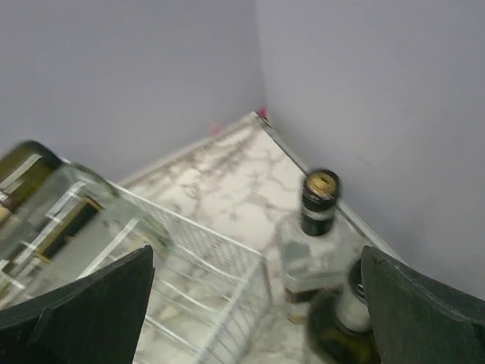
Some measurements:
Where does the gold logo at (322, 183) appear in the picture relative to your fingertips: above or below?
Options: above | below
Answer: above
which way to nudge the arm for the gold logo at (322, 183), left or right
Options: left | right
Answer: right
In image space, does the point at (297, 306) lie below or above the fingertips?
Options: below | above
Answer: below
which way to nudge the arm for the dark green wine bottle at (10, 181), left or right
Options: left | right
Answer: left
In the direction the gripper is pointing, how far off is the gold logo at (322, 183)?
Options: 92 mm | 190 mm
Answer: 92 mm
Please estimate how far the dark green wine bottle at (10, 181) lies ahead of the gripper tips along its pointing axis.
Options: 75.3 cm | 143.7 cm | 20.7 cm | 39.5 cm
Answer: 20.7 cm
